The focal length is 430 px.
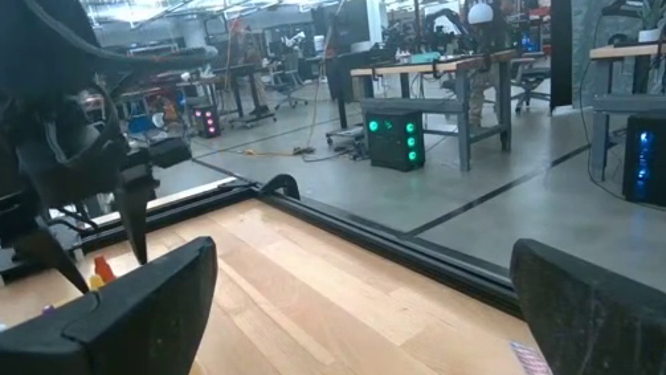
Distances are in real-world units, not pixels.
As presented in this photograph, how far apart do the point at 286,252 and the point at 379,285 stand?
0.159 m

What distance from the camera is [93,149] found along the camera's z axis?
27.4 centimetres

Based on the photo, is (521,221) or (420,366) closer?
(420,366)

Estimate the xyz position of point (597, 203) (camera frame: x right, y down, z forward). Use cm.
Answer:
(147.2, 9.0, 241.9)

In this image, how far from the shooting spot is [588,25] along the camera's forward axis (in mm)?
3832

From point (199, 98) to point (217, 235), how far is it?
4.442m

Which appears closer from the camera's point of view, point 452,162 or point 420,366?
point 420,366

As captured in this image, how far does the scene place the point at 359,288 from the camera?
1.493 feet

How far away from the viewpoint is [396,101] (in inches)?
135.01

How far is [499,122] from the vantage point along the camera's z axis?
11.958ft

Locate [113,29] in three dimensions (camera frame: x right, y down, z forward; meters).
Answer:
(-2.281, -1.633, 4.397)

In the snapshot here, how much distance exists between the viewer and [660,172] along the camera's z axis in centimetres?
231.8

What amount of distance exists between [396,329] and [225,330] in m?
0.166

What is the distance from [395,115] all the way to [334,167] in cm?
73.0

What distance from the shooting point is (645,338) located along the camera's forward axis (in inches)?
2.65

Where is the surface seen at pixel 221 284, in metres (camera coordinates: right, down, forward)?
(-0.133, 0.116, 0.507)

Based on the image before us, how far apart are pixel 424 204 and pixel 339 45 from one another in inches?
104.44

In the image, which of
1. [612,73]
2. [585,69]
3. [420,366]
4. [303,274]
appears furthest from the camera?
[585,69]

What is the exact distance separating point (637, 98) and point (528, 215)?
36.24 inches

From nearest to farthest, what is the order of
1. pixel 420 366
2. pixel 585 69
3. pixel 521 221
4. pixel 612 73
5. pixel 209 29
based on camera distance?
pixel 420 366 < pixel 521 221 < pixel 612 73 < pixel 585 69 < pixel 209 29

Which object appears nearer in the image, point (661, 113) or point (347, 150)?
point (661, 113)

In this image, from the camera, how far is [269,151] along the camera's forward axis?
14.328 ft

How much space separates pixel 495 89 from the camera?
362.9 cm
